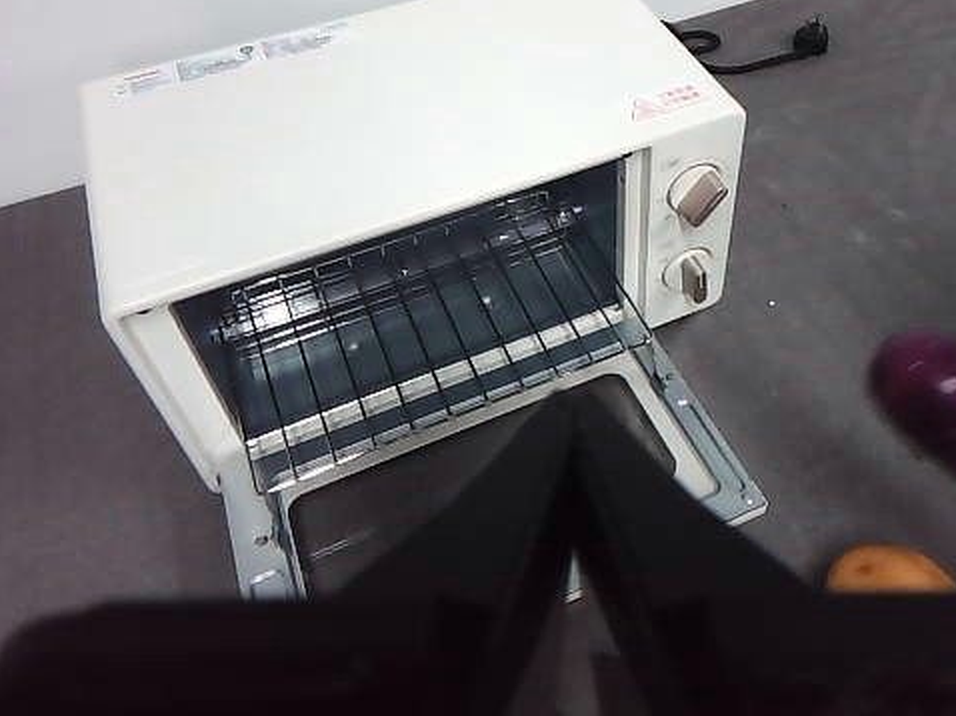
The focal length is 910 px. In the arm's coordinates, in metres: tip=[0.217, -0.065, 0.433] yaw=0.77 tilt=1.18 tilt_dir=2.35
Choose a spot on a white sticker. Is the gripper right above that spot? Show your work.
White sticker: pixel (679, 97)
Spot straight below the gripper: below the picture
Offset right in the picture ≈ 0.056 m
Offset up in the picture ≈ 0.376 m
Picture right, in the arm's axes = (cos(yaw), sin(yaw)) = (cos(0.77), sin(0.77)) = (0.718, 0.696)
Picture up, in the arm's axes = (-sin(yaw), cos(yaw)) = (-0.696, 0.718)
Move = offset right × picture right + offset up × picture up = 0.056 × (0.718, 0.696) + 0.376 × (-0.696, 0.718) = (-0.221, 0.309) m
Target = tip + move = (0.217, -0.065) + (-0.221, 0.309) = (-0.004, 0.244) m
Distance to move = √((-0.221)² + 0.309²) = 0.380 m
Lined up (within 0.02 m)? 0.380 ≥ 0.02, so no
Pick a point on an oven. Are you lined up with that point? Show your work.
Oven: pixel (393, 225)
Spot straight below the gripper: below the picture
Offset right in the picture ≈ -0.101 m
Offset up in the picture ≈ 0.279 m
Picture right, in the arm's axes = (cos(yaw), sin(yaw)) = (cos(0.77), sin(0.77)) = (0.718, 0.696)
Picture up, in the arm's axes = (-sin(yaw), cos(yaw)) = (-0.696, 0.718)
Move = offset right × picture right + offset up × picture up = -0.101 × (0.718, 0.696) + 0.279 × (-0.696, 0.718) = (-0.267, 0.130) m
Target = tip + move = (0.217, -0.065) + (-0.267, 0.130) = (-0.050, 0.065) m
Distance to move = √((-0.267)² + 0.130²) = 0.297 m
Lined up (within 0.02 m)? 0.297 ≥ 0.02, so no
